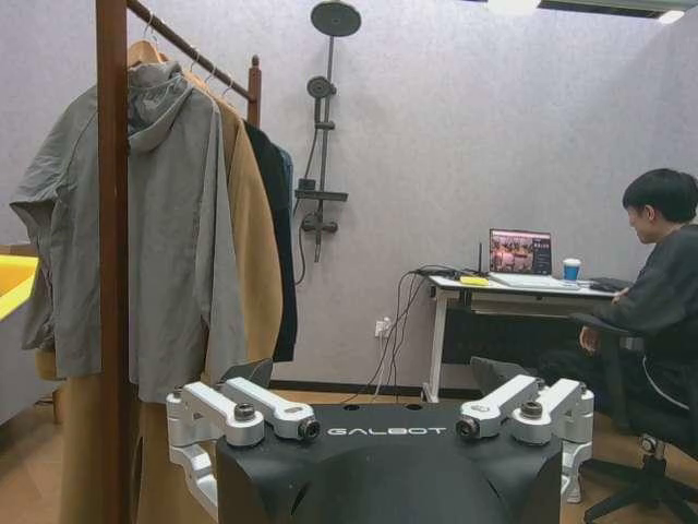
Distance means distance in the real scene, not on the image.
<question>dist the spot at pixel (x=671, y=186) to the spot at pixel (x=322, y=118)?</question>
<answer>157.0 cm</answer>
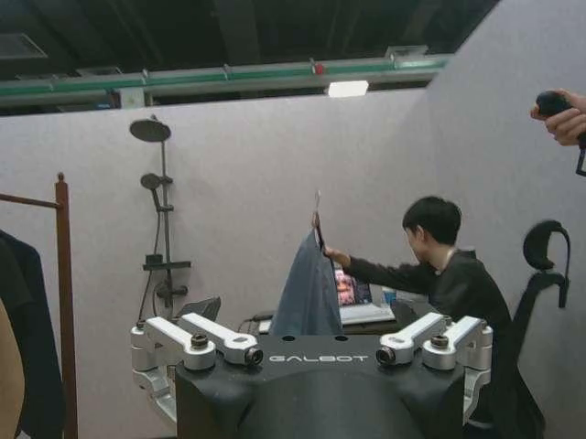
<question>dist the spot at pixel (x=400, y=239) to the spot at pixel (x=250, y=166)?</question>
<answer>110.5 cm</answer>
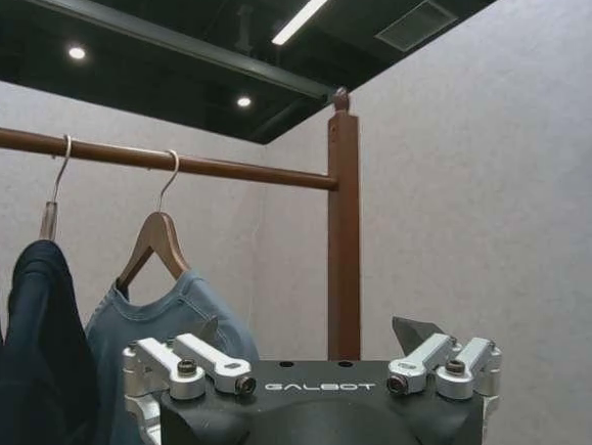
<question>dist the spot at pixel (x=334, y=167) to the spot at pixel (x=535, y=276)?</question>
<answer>82.0 cm</answer>
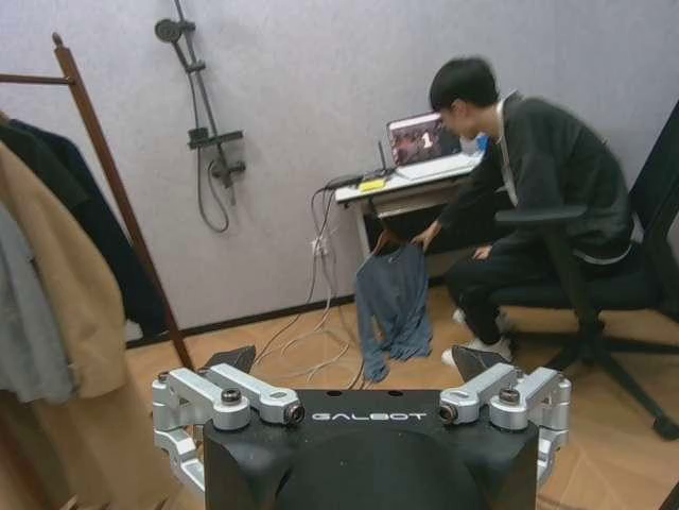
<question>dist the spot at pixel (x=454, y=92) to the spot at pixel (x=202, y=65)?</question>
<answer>136.8 cm</answer>
